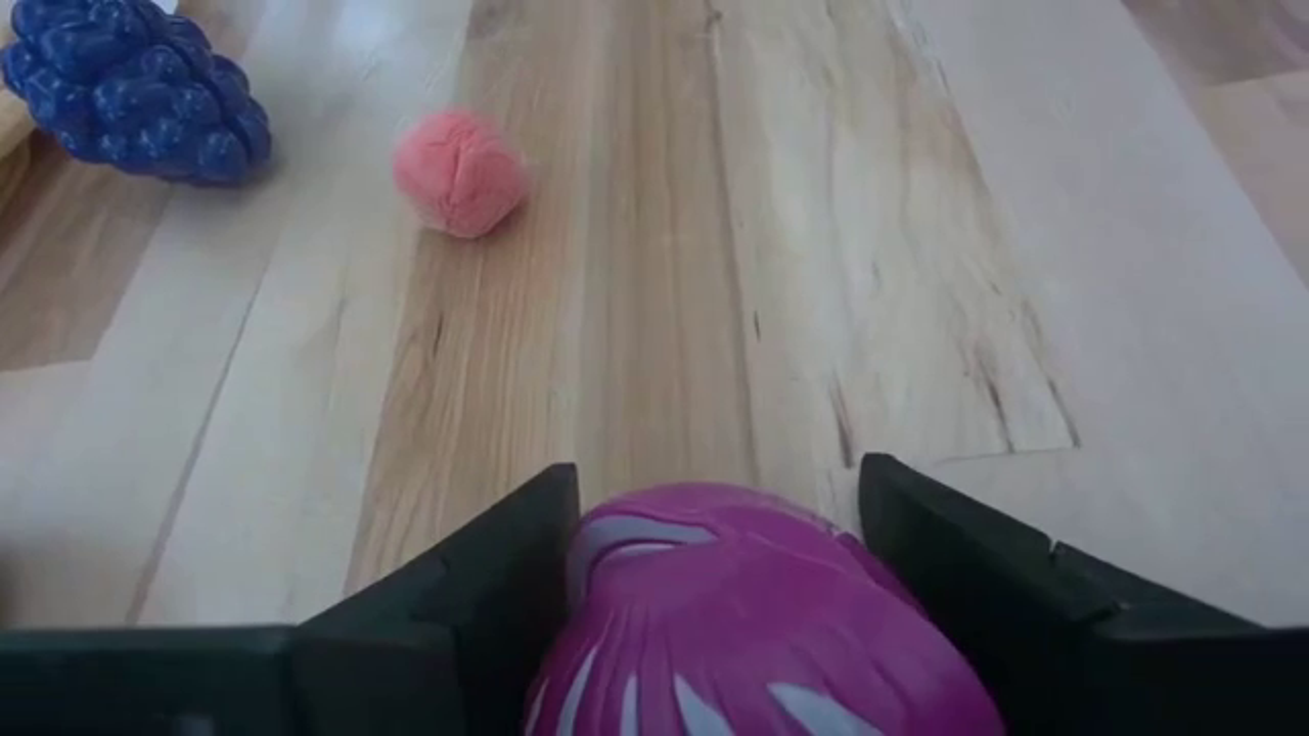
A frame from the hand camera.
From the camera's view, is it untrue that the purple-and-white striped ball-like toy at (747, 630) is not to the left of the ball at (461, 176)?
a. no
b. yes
a

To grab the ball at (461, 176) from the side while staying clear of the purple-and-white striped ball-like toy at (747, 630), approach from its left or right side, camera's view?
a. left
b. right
a

